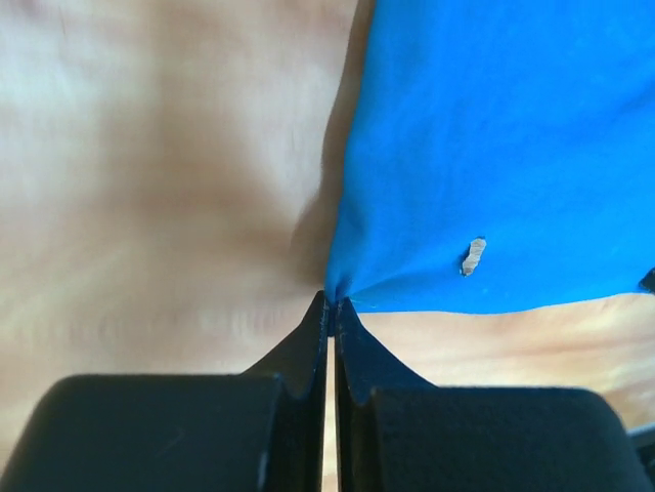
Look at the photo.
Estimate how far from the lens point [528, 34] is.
It's about 12.4 centimeters away.
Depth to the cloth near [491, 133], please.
Estimated at 13.6 centimeters.
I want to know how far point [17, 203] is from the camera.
Roughly 10.4 centimeters from the viewpoint.
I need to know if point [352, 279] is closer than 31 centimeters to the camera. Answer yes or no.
Yes
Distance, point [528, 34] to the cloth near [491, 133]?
About 3.1 centimeters.
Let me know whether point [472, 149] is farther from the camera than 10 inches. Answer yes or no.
No
